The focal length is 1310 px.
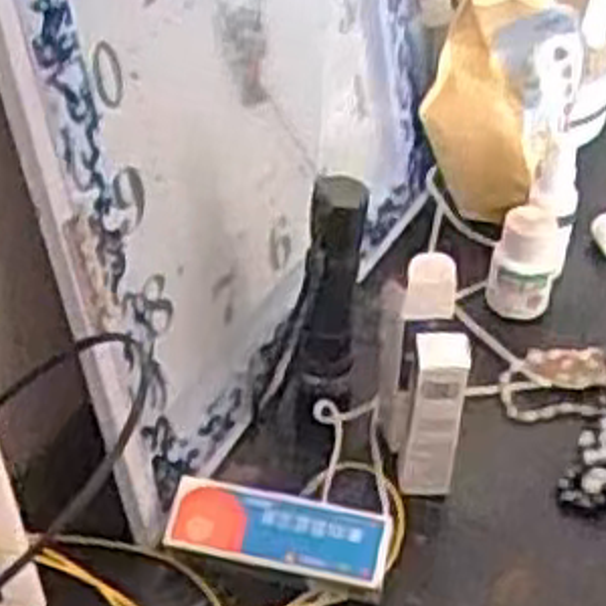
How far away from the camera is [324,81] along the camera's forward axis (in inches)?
31.78

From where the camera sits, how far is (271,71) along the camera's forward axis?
0.73 meters

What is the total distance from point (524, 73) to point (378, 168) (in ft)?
0.38

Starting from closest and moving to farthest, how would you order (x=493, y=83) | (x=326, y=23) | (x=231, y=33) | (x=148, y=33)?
(x=148, y=33) < (x=231, y=33) < (x=326, y=23) < (x=493, y=83)

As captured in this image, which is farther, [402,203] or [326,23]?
[402,203]

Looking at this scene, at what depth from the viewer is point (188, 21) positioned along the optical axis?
64.2 centimetres

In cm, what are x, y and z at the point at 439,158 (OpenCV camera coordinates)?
(9.2, -9.8, 89.7)

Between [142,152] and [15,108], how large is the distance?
10.2 centimetres

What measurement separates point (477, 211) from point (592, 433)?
0.23 meters

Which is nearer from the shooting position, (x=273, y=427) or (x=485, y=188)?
(x=273, y=427)

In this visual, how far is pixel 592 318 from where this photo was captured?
0.87 metres

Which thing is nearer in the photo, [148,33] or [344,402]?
[148,33]

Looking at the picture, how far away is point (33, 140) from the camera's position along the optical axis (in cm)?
54.3

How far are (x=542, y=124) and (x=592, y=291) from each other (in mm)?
117

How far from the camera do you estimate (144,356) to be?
62.7cm

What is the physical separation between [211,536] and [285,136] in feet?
0.80

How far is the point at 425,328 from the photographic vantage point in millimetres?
663

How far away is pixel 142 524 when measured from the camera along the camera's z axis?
0.65 m

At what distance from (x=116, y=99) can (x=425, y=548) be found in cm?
27.4

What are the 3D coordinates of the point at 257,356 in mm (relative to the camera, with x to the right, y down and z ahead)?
(-25, 30, 726)

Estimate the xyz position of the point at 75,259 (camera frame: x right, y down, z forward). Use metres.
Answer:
(-0.100, -0.019, 0.570)

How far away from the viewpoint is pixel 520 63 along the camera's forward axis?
2.851 ft

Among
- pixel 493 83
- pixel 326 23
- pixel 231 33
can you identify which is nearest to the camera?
pixel 231 33
